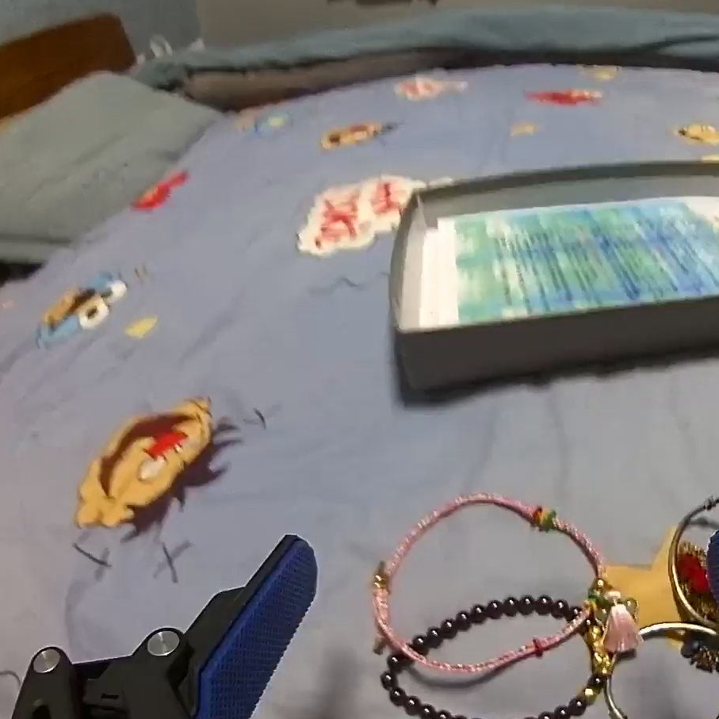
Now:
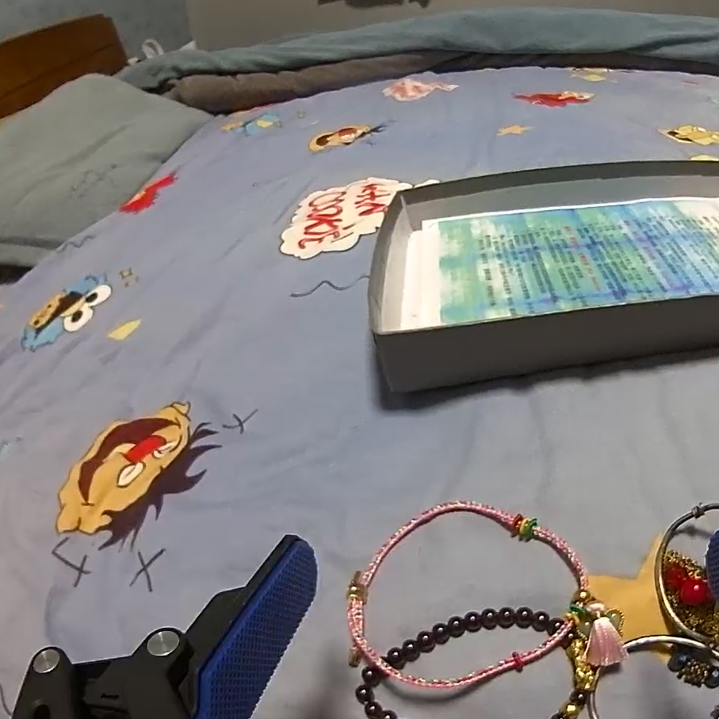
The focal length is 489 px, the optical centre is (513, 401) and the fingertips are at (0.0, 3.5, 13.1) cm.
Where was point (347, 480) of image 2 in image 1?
[370, 474]
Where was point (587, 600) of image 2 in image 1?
[604, 588]
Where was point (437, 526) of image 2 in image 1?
[460, 518]
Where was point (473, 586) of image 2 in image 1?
[495, 574]
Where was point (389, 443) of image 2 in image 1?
[410, 438]
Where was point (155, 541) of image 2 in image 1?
[179, 534]
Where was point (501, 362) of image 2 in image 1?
[518, 360]
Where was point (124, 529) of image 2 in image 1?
[147, 522]
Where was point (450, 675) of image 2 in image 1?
[473, 661]
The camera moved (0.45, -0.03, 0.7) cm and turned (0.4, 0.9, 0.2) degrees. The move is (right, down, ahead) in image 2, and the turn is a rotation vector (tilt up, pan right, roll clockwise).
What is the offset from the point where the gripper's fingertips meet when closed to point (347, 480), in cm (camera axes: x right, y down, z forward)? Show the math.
Same point in image 1: (370, 474)
Lens distortion: too large to triangulate
Depth: about 19.4 cm
Right of the camera: about -6.9 cm
Down from the camera: about 3.3 cm
From the fingertips = (right, down, depth) - fingertips = (-6.9, 3.3, 19.4) - (0.0, 3.5, 13.1) = (-6.9, -0.2, 6.3) cm
If I closed now, would that point be between the fingertips? no
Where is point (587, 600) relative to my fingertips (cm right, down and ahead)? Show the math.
Same point in image 1: (604, 588)
Lens distortion: large, but it mostly cancels out here
With the camera's turn undone = (604, 588) rotated by (-0.4, -0.9, -0.2) degrees = (597, 591)
Disparity in x = 597 - 587 = 10 px
Pixels from centre = 597 - 513 = 84 px
Depth = (focal length * move right - pixels from centre * move ahead) / disparity = (489 * 0.45 - 84 * 0.7) / 10 = (220.05 - 58.8) / 10 = 161.25 / 10 = 16.1 cm
Right of the camera: about 2.6 cm
Down from the camera: about 7.0 cm
From the fingertips = (right, down, depth) - fingertips = (2.6, 7.0, 16.1) - (0.0, 3.5, 13.1) = (2.6, 3.5, 3.0) cm
If I closed now, would that point be between the fingertips? no
